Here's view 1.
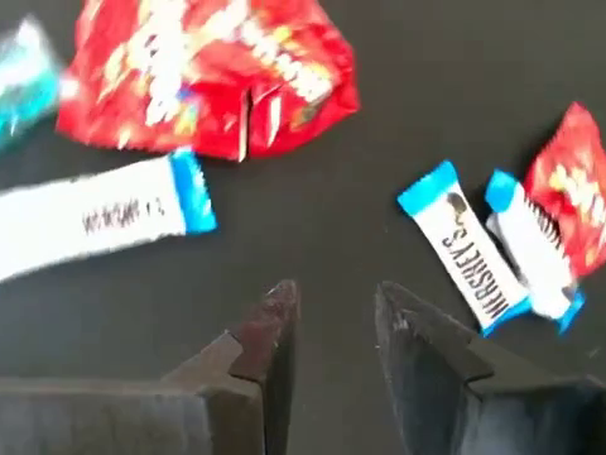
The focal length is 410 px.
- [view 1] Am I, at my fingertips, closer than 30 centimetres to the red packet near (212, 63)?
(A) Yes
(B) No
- (A) Yes
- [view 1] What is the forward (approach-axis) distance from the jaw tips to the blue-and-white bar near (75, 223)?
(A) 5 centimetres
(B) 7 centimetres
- (A) 5 centimetres
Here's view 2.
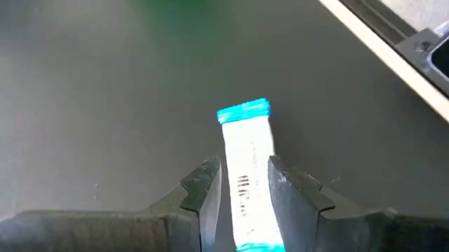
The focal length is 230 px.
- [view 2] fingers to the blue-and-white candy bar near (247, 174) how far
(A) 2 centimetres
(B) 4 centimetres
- (A) 2 centimetres
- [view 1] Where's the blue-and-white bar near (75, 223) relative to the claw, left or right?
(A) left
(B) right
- (A) left
